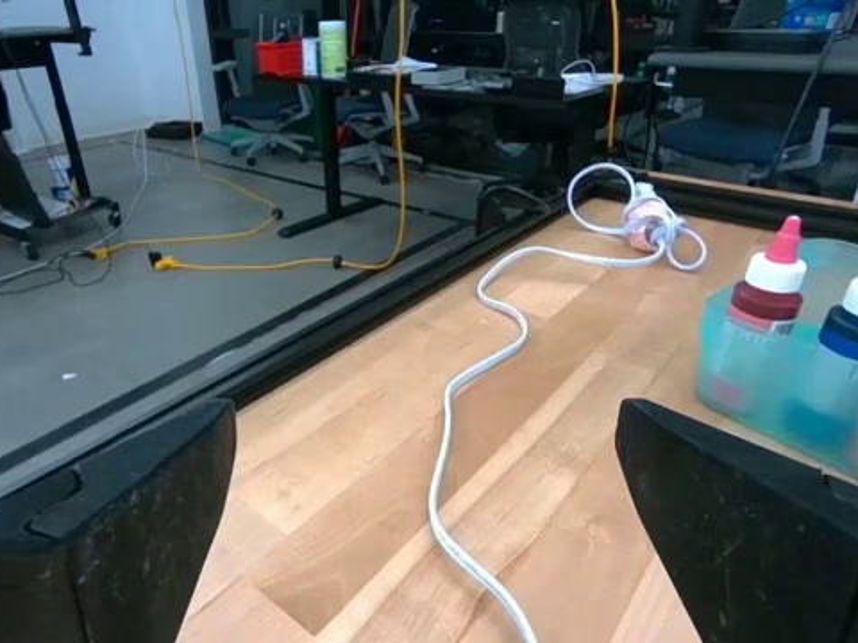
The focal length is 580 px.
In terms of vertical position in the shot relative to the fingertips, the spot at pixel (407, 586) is further down.
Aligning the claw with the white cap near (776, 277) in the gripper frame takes 8.2 inches right and 1.0 inches down.
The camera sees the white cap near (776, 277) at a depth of 12.5 inches.
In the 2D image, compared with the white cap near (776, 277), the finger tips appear lower.
